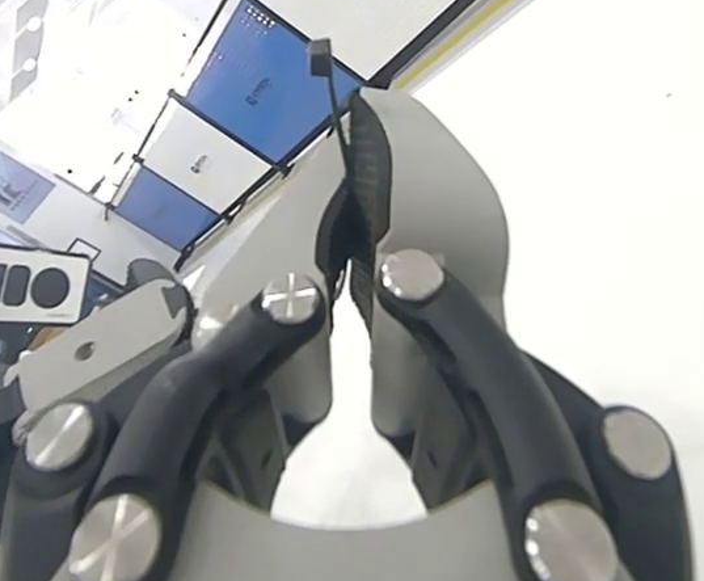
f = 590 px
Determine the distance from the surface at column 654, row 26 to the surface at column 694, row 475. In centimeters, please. 24.0cm
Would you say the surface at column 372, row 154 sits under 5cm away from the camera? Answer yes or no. no
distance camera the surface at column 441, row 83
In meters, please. 0.554m
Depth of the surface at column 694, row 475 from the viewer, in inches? 7.5in
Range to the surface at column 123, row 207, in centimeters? 397.0cm
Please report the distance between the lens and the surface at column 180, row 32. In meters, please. 5.138m
